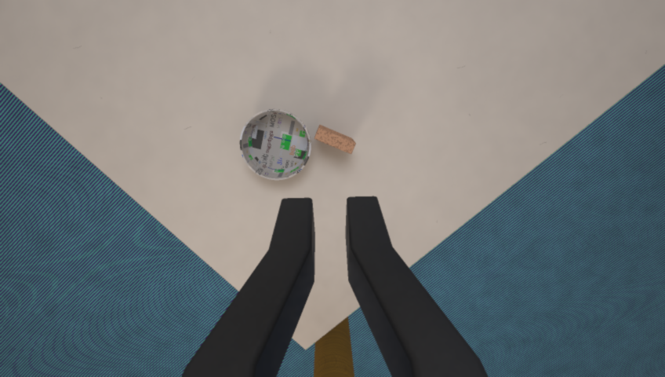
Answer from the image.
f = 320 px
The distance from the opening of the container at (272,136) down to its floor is 3.2 cm.
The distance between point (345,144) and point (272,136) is 9.7 cm.
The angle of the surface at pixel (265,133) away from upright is 90 deg.
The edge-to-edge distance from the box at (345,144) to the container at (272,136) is 0.5 cm.
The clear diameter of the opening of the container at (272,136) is 7.4 cm.
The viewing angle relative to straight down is 15 deg.
